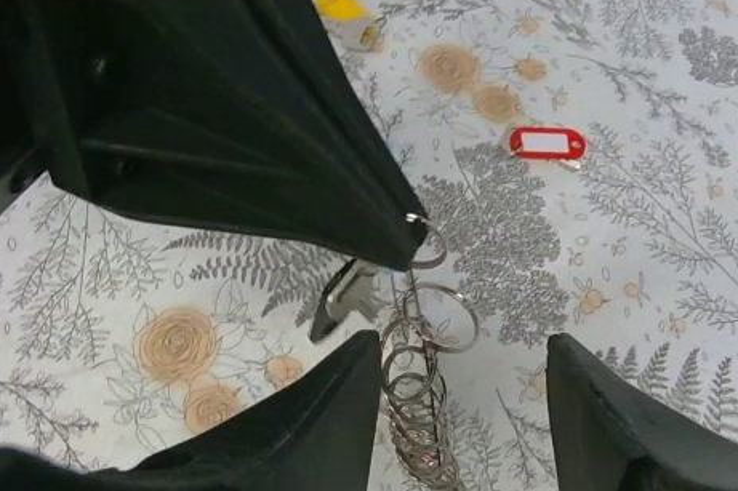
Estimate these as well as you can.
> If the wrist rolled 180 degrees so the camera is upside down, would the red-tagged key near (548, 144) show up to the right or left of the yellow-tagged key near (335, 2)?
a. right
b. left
b
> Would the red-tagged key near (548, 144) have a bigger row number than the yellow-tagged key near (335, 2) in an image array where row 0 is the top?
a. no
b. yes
b
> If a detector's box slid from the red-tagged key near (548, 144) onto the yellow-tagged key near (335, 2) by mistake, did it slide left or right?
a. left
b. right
a
